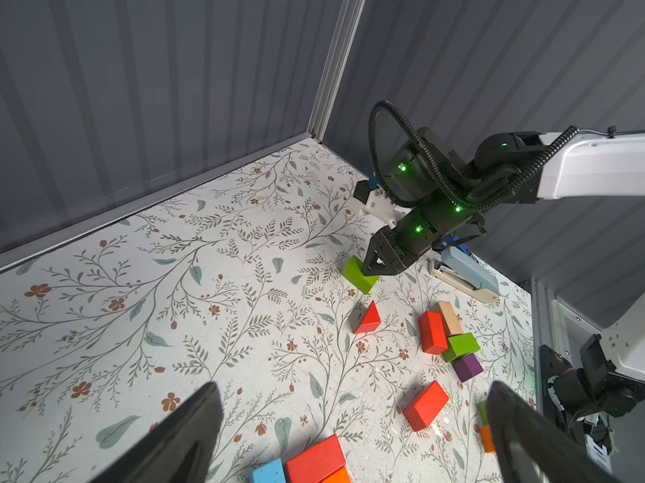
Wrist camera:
Prompt: What's the approach distance from the fingertips to the small red wooden block seen at x=321, y=460? [centimeters]
Response: 9.3

Prompt: Estimate the sideways and vertical offset of the small red wooden block seen at x=321, y=460 from the gripper's line of sight. [centimeters] Count right and up as positive.
Response: (-3.2, -23.1)

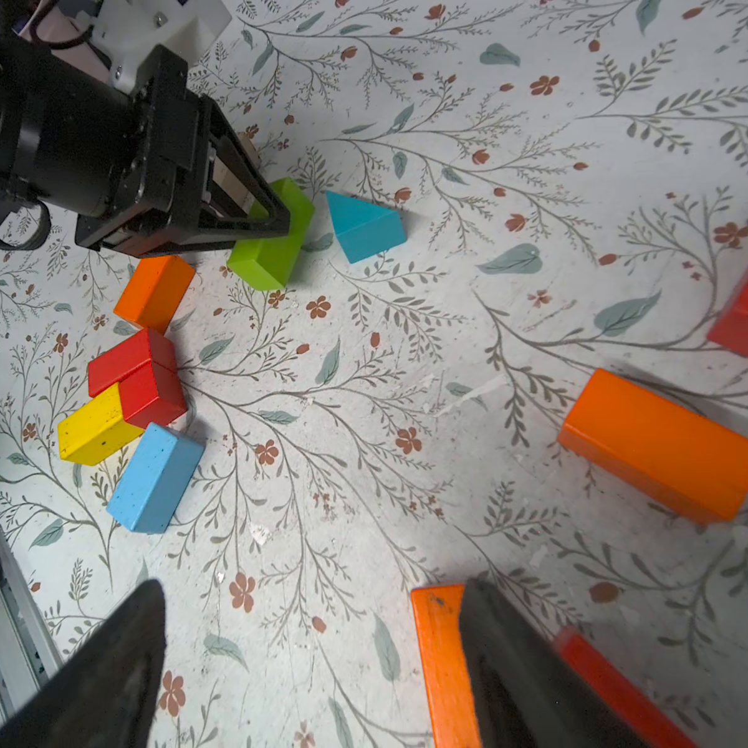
Prompt: What's the approach distance from the fingertips to the orange block seen at x=692, y=463? [centimeters]
Response: 6.5

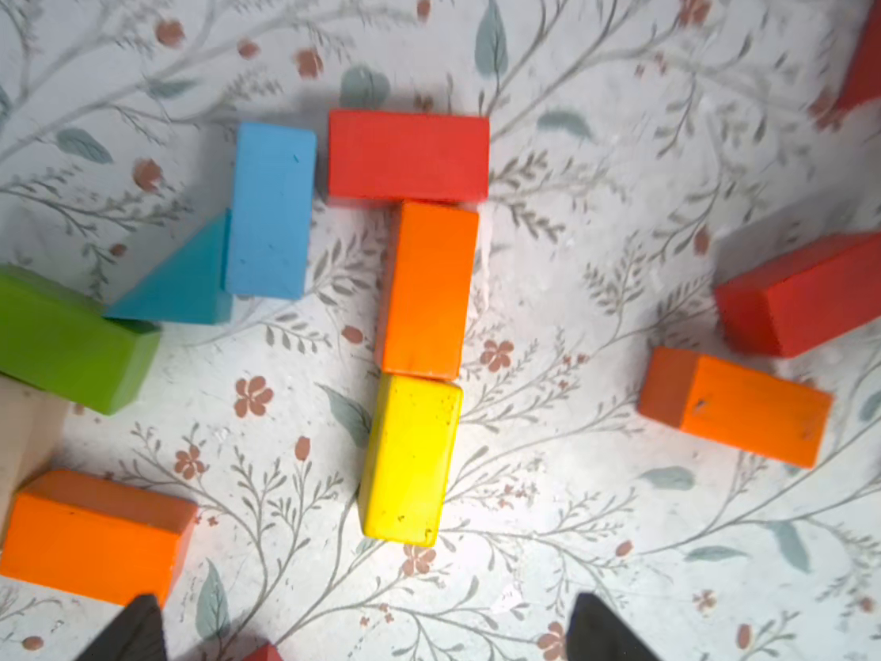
Prompt: What's the approach distance from the fingertips to the red block seen at x=834, y=284? [centimeters]
Response: 12.8

